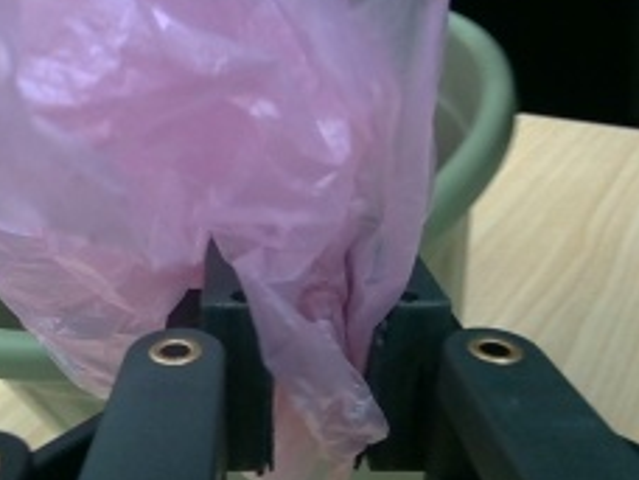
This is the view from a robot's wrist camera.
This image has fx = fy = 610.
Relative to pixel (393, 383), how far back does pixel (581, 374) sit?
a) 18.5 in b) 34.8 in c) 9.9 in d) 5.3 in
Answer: c)
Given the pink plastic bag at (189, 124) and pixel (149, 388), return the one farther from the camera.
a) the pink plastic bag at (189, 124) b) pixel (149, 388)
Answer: a)
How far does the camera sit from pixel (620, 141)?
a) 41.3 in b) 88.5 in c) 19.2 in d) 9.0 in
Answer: c)
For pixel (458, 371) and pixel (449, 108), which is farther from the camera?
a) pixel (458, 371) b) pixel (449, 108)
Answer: b)
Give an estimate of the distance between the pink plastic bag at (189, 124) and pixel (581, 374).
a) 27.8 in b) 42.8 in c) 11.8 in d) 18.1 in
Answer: c)
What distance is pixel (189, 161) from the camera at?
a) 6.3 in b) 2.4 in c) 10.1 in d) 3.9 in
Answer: d)
